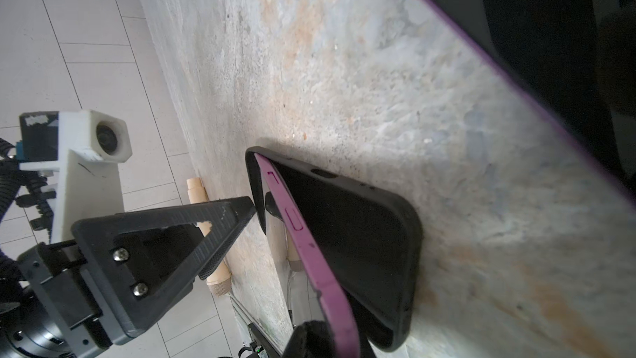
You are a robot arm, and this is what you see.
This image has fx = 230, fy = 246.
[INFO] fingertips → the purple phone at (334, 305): 4 cm.
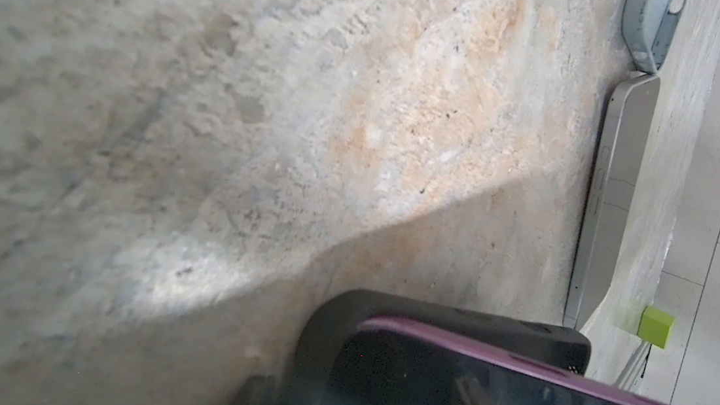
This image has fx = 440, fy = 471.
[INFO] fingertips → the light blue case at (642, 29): 22 cm.
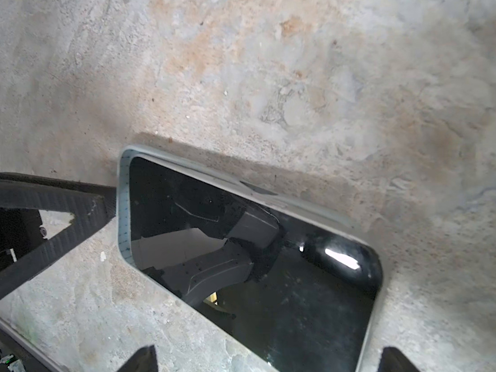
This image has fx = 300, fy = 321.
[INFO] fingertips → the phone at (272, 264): 4 cm.
